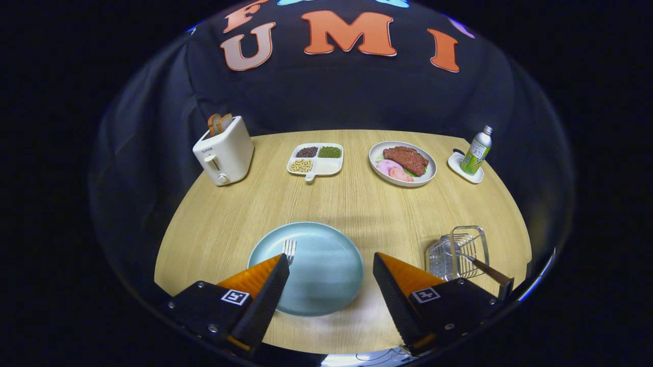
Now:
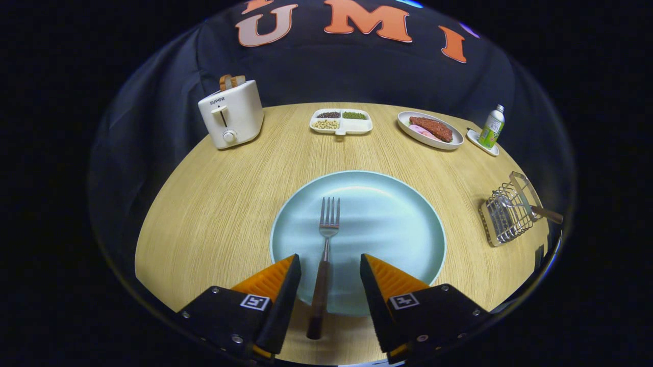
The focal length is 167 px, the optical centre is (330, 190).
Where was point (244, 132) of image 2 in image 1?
[234, 173]
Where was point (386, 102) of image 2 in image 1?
[372, 124]
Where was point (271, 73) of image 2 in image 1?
[260, 100]
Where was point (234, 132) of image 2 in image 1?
[226, 175]
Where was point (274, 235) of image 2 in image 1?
[249, 264]
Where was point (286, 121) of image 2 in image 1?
[272, 157]
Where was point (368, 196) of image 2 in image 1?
[316, 239]
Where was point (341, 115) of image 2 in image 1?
[317, 152]
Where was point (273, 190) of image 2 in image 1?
[254, 229]
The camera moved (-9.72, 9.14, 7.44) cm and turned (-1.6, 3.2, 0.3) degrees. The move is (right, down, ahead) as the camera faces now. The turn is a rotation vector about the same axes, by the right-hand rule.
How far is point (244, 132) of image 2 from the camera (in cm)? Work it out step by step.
Same point in image 1: (234, 173)
Lens distortion: too large to triangulate
Depth ≈ 33.2 cm
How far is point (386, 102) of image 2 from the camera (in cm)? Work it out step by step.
Same point in image 1: (372, 124)
Lens distortion: too large to triangulate
Depth ≈ 61.2 cm
